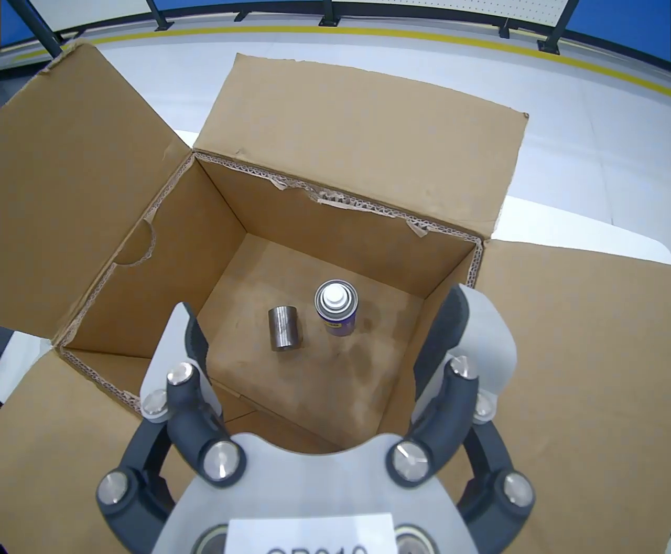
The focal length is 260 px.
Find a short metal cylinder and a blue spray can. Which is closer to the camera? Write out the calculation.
Short metal cylinder: at (284, 328), depth ≈ 31.1 cm
Blue spray can: at (336, 311), depth ≈ 24.0 cm
Compare the depths: 24.0 < 31.1
Answer: blue spray can
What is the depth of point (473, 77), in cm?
134.0
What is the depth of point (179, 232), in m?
0.287
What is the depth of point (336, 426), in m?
0.305
